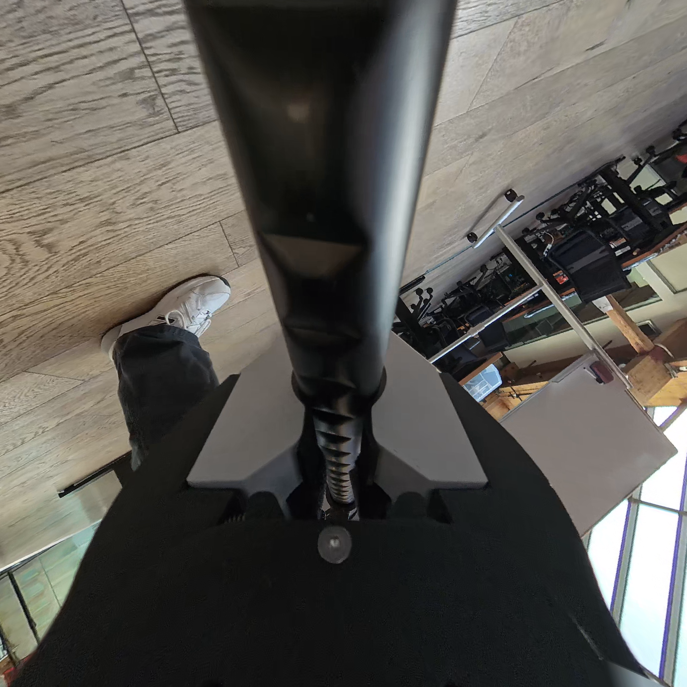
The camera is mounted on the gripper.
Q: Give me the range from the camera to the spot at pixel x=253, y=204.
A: approx. 4.6 cm
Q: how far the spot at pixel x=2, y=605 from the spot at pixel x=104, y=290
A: approx. 441.5 cm
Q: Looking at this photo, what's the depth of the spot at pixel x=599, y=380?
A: approx. 143.9 cm
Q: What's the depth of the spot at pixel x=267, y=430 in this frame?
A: approx. 7.6 cm
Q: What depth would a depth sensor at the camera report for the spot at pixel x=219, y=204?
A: approx. 47.0 cm
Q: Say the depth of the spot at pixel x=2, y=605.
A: approx. 272.2 cm
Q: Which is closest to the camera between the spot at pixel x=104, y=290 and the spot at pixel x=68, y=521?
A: the spot at pixel x=104, y=290
